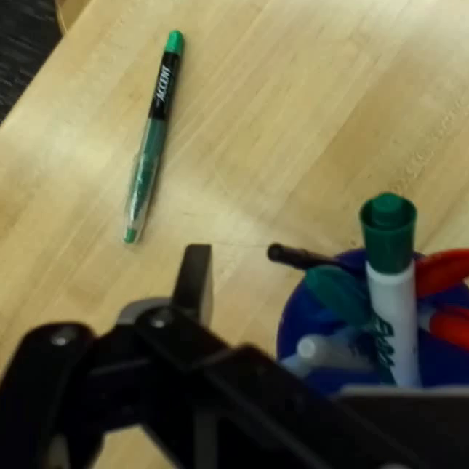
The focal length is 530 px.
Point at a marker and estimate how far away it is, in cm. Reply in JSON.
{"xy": [156, 126], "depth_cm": 32.9}
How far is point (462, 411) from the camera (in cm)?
9.0
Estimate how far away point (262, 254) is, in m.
0.325
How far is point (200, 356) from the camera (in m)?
0.097
